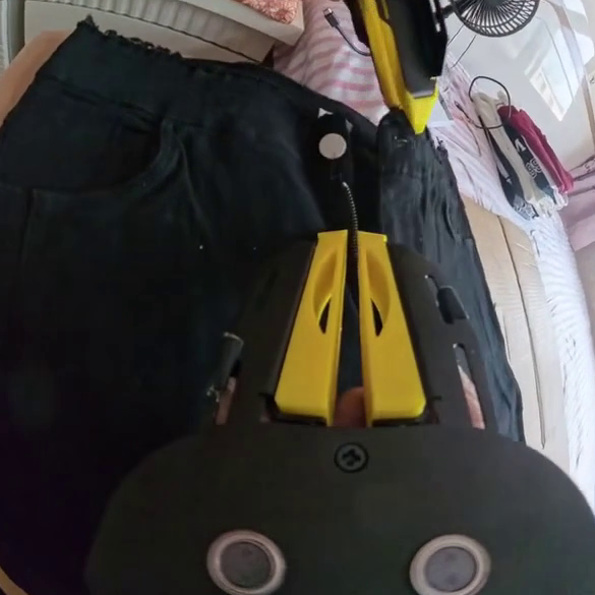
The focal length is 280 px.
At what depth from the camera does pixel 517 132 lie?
77.8cm

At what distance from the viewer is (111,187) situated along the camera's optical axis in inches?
7.25

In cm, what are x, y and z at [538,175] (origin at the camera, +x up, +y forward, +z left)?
(43.4, 76.3, -92.3)

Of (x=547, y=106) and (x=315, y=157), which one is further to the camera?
(x=547, y=106)

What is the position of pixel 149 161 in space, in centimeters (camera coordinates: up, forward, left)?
(10.0, 19.6, 12.3)

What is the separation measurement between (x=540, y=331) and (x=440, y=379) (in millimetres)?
942

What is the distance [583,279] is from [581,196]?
826mm

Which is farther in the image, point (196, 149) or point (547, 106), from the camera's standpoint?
point (547, 106)

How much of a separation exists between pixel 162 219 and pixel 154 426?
5.77 inches

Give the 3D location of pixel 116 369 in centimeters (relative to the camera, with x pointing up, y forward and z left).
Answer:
(-5.3, 17.5, 12.3)

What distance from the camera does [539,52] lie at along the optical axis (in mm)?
724

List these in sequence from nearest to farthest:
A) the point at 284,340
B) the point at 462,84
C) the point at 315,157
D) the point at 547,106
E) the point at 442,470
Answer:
the point at 442,470 → the point at 284,340 → the point at 315,157 → the point at 462,84 → the point at 547,106

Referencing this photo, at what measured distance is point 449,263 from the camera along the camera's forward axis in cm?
39.6

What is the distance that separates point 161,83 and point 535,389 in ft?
3.094

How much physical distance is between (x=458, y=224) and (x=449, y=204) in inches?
1.60

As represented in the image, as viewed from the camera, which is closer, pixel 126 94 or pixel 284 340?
pixel 284 340

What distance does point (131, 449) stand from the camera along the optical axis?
16.7 centimetres

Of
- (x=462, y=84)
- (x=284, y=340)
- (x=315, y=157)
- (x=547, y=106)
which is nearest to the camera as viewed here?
(x=284, y=340)

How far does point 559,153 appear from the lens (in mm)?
1511

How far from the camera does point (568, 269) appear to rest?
4.777 ft

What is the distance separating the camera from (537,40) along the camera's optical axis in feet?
2.168

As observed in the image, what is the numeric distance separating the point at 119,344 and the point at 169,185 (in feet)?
0.399

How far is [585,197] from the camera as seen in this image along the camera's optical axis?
1665mm
